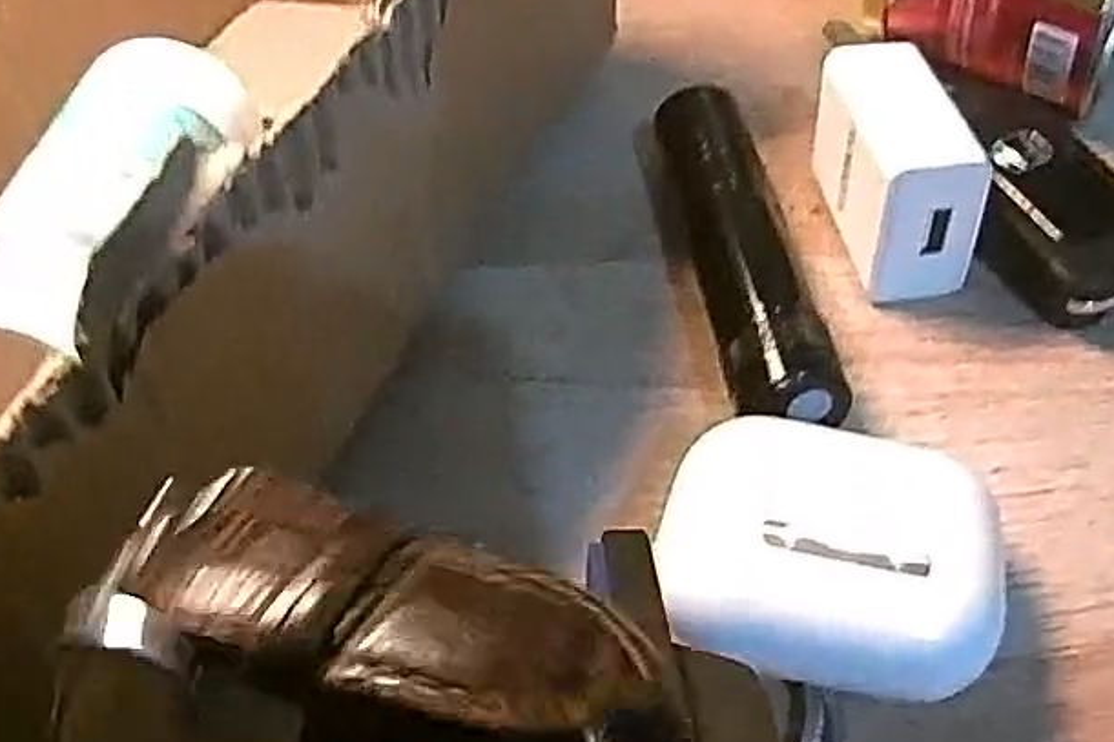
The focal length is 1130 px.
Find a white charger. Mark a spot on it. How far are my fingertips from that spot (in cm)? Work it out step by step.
Where the fingertips would meet: at (539, 577), depth ≈ 12.9 cm
White charger: at (903, 172), depth ≈ 19.6 cm
Ahead = object depth − fingertip depth = 19.6 − 12.9 = 6.7 cm
Right of the fingertips ≈ 6.7 cm
Down from the fingertips ≈ -5.4 cm
Straight-line distance = √(ahead² + right² + down²) = √(6.7² + 6.7² + (-5.4)²) = 10.9 cm
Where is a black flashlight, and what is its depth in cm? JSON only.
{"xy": [748, 263], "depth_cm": 20.3}
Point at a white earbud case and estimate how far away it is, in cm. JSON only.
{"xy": [830, 573], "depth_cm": 14.4}
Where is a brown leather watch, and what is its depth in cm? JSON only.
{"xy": [365, 609], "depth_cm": 8.9}
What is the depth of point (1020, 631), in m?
0.161
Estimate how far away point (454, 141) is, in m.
0.192
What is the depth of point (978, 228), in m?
0.220
